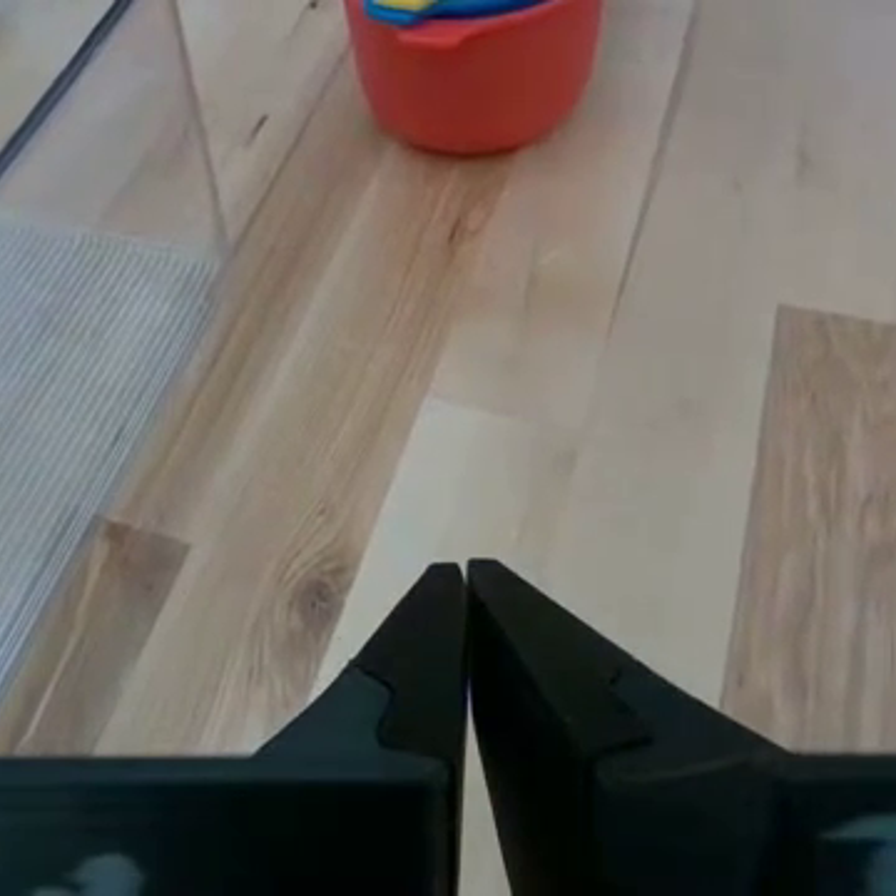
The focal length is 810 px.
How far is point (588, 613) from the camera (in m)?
0.185
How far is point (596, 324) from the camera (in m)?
0.226
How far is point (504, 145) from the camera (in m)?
0.258
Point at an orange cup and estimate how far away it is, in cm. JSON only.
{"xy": [474, 83], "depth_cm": 23.3}
